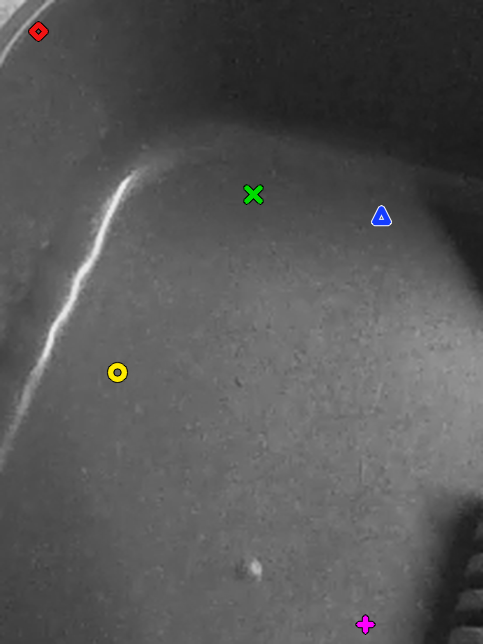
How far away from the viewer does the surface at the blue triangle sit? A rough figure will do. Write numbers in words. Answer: nine inches
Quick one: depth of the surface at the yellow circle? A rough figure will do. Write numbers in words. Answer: nine inches
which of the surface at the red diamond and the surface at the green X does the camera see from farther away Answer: the surface at the green X
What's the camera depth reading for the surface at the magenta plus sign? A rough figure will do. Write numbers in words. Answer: eight inches
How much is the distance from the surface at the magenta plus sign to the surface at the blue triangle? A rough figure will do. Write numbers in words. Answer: four inches
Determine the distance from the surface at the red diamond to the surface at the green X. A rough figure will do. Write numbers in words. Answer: three inches
